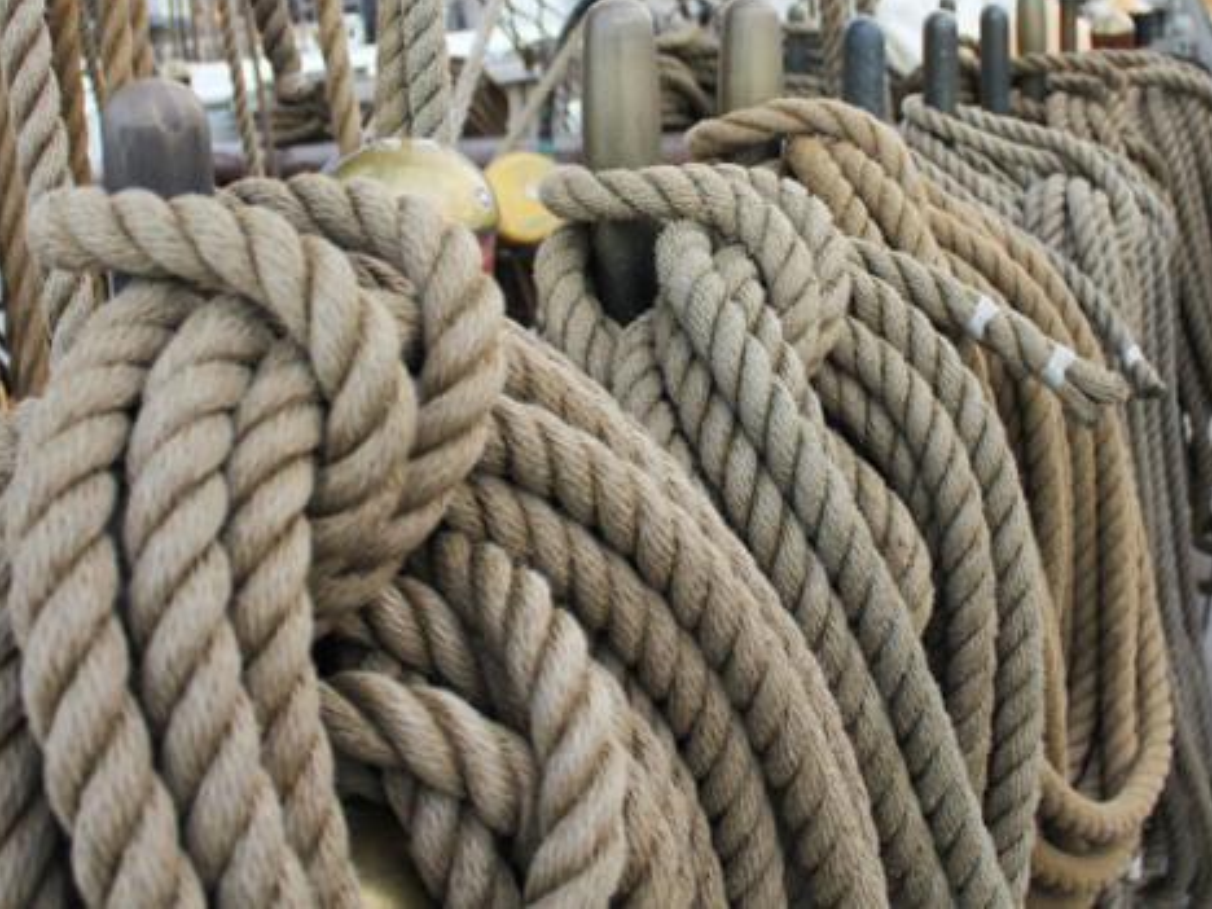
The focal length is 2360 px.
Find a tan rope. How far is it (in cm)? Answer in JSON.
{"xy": [897, 444], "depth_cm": 143.9}
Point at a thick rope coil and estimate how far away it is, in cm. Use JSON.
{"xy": [1055, 482], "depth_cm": 167.8}
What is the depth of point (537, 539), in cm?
115.5
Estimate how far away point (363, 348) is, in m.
1.088
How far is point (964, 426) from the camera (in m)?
1.459
